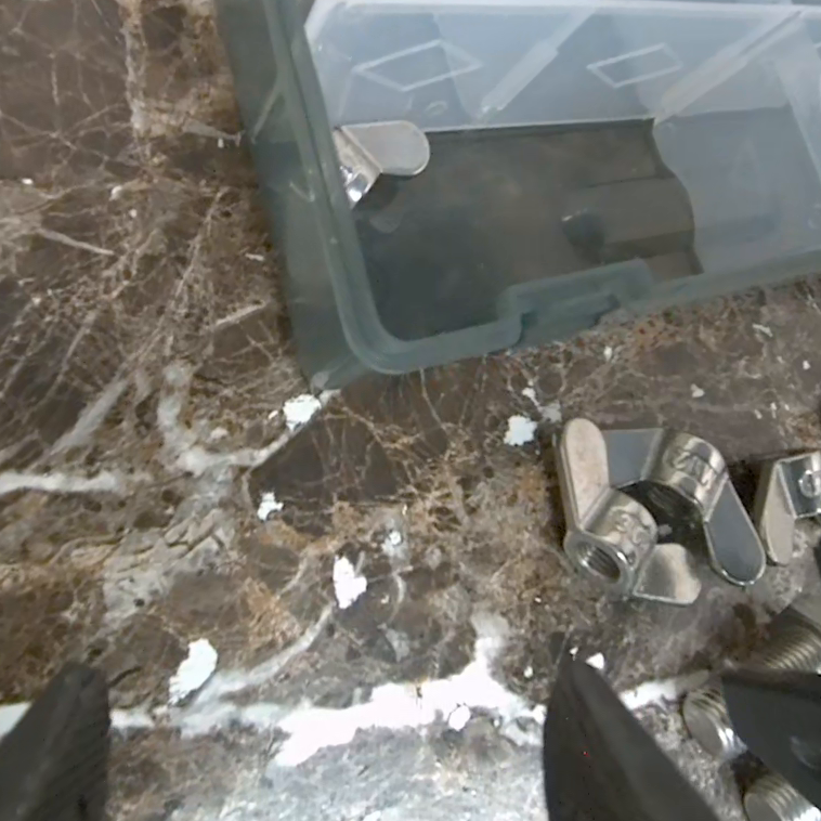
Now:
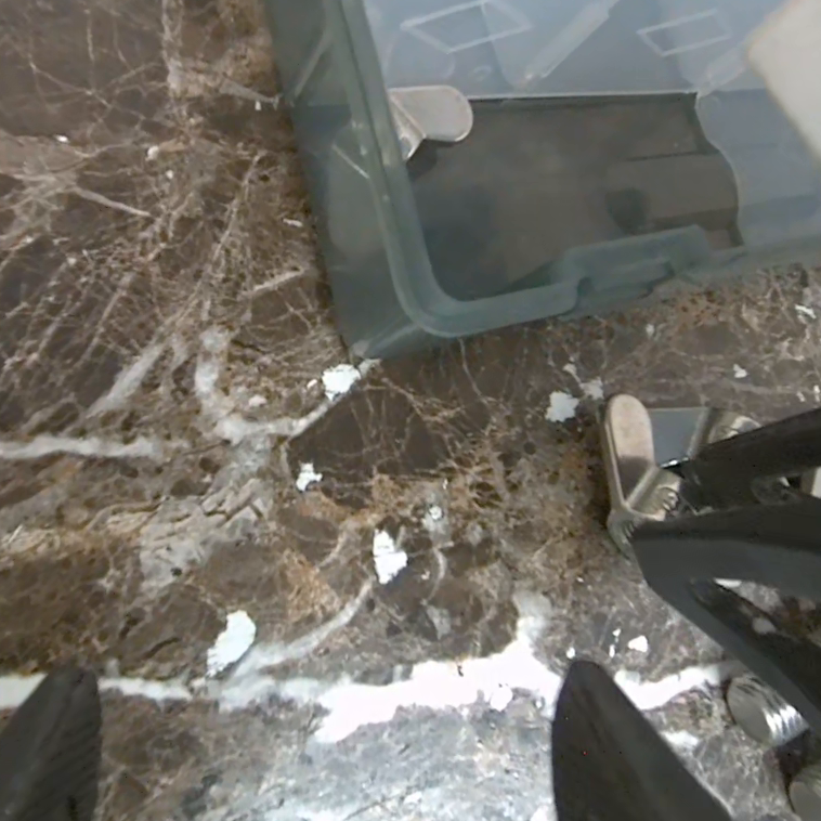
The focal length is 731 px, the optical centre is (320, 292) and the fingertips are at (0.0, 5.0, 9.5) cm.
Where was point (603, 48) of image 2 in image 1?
[556, 81]
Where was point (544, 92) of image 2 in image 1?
[501, 123]
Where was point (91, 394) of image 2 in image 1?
[55, 431]
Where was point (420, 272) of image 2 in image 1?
[366, 314]
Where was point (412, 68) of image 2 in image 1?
[368, 107]
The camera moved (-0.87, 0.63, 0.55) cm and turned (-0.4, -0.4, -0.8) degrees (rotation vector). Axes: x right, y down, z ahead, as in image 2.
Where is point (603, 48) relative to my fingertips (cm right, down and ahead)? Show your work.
Match in image 1: (556, 81)
Lens distortion: small
Corrected for the turn = (556, 81) rotated by (0.4, 0.4, 0.8) degrees = (565, 78)
Shift in x = 565 - 603 = -38 px
Pixels from centre = 565 - 320 = 245 px
Depth = (focal length · move right - pixels from centre · move ahead) / shift = (731 · (-0.87) - 245 · 0.55) / (-38) = (-635.97 - 134.75) / (-38) = -770.72 / (-38) = 20.3 cm
Right of the camera ≈ 7.9 cm
Down from the camera ≈ -6.4 cm
From the fingertips = (right, down, depth) - fingertips = (7.9, -6.4, 20.3) - (0.0, 5.0, 9.5) = (7.9, -11.4, 10.8) cm
Between the fingers? no
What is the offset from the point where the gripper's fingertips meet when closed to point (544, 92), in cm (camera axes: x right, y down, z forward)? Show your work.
Match in image 1: (501, 123)
Lens distortion: small
Corrected for the turn = (501, 123) rotated by (0.4, 0.4, 0.8) degrees = (509, 120)
Shift in x = 509 - 544 = -35 px
Pixels from centre = 509 - 320 = 189 px
Depth = (focal length · move right - pixels from centre · move ahead) / shift = (731 · (-0.87) - 189 · 0.55) / (-35) = (-635.97 - 103.95) / (-35) = -739.92 / (-35) = 21.1 cm
Right of the camera ≈ 6.5 cm
Down from the camera ≈ -5.4 cm
From the fingertips = (right, down, depth) - fingertips = (6.5, -5.4, 21.1) - (0.0, 5.0, 9.5) = (6.5, -10.4, 11.6) cm
Between the fingers? no
